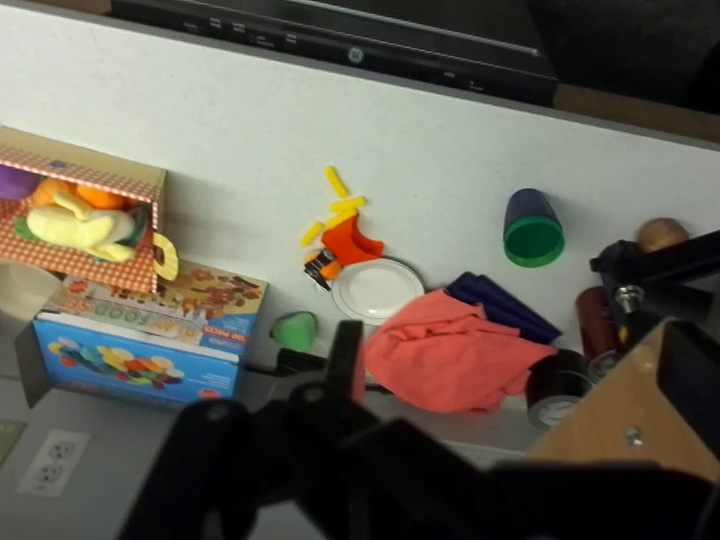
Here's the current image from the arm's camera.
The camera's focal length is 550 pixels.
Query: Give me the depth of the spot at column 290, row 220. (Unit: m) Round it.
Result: Maybe 0.85 m.
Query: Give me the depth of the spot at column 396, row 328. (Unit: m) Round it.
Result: Maybe 0.94 m.
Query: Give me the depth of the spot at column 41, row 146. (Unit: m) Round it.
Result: Maybe 0.77 m.
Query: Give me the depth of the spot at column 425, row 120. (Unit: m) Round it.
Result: Maybe 0.71 m.
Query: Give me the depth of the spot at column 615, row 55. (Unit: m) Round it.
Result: Maybe 1.42 m.
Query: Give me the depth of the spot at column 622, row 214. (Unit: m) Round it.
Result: Maybe 0.77 m.
